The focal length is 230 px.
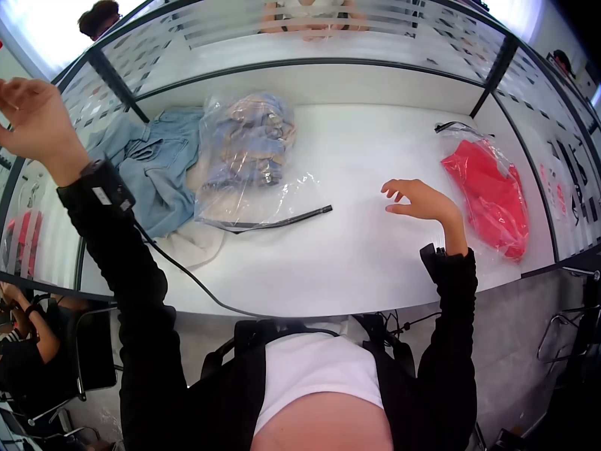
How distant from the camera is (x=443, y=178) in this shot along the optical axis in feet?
1.481

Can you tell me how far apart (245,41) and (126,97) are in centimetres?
43.0

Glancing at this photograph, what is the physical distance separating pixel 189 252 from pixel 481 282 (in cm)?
57.3

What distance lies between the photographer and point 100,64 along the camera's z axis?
28.0 cm

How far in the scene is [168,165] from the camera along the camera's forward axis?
388 mm

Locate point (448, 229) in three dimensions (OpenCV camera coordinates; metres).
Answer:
(0.240, 0.007, 0.318)

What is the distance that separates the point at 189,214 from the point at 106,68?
44.1 centimetres

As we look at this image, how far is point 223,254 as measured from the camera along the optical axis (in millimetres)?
417

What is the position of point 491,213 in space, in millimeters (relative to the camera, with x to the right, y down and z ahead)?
(418, -24, 372)

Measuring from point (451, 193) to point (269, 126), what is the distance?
0.413 meters

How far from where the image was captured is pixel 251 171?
0.398 m

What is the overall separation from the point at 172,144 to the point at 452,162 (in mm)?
643

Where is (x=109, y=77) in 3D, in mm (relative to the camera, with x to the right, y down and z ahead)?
(-445, -364, 323)

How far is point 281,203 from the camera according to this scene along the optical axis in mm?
445

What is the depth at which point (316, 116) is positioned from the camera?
19.53 inches

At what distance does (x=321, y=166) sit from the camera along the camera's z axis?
0.475 metres

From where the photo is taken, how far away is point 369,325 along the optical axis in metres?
0.560
